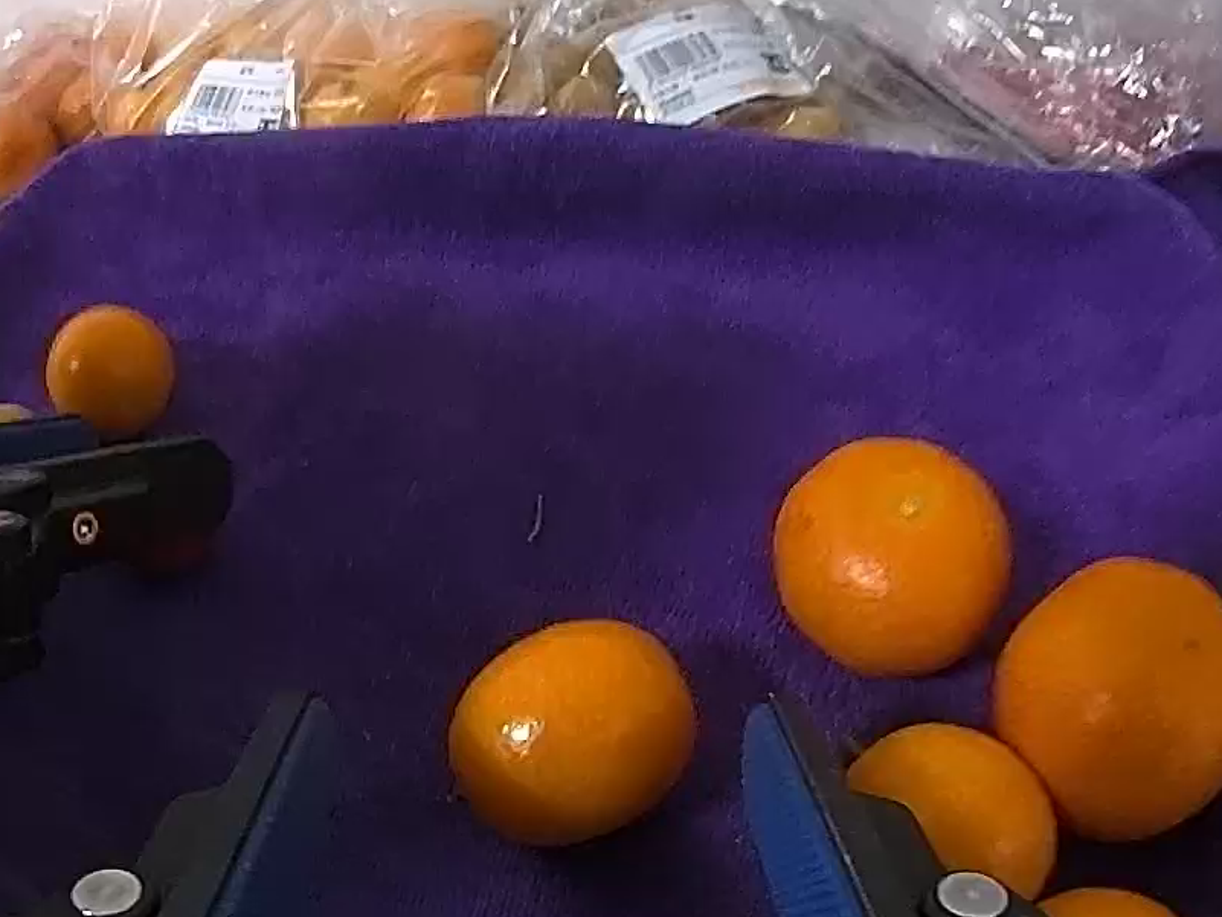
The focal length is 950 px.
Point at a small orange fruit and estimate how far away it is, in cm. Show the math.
Pixel: (575, 725)
Edges: (461, 788), (682, 677)
Span in pixels = sqrt((682 - 461)^2 + (788 - 677)^2) = 247 px
True span ≈ 3.6 cm
Depth = focal length * true span / span in pixels = 950 * 3.6 / 247 = 13.8 cm
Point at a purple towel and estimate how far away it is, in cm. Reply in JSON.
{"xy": [507, 380], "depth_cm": 21.1}
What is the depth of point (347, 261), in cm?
25.0
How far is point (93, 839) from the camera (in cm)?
14.7
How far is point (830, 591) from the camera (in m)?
0.141
